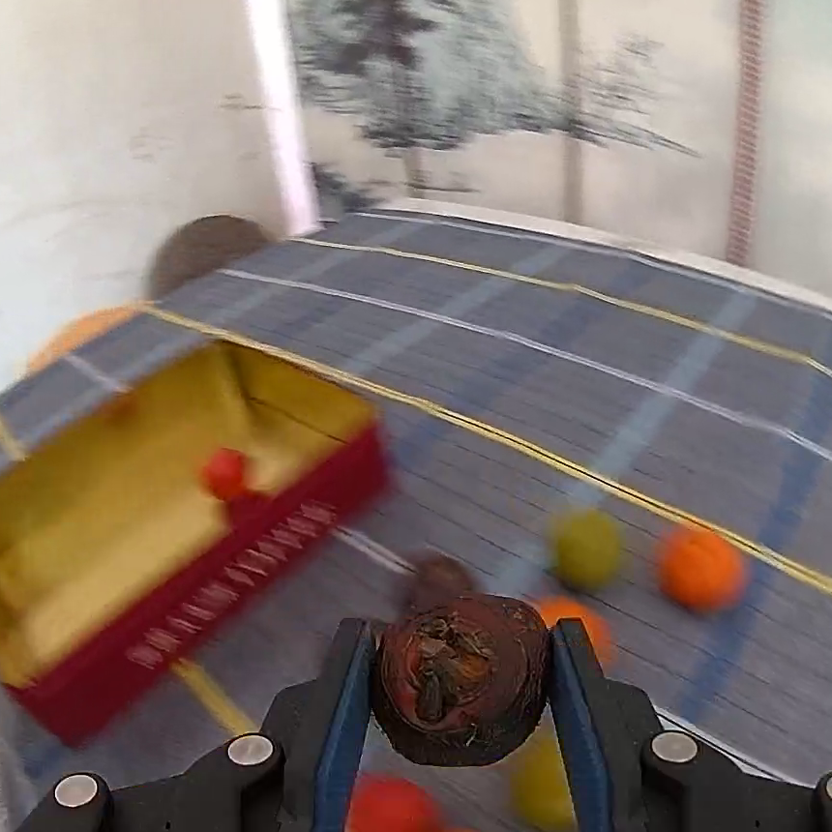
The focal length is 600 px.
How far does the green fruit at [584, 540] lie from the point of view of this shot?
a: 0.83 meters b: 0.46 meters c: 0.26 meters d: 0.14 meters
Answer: c
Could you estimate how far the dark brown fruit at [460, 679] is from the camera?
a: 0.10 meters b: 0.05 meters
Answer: a
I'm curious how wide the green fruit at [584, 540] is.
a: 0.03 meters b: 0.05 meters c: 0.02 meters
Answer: a
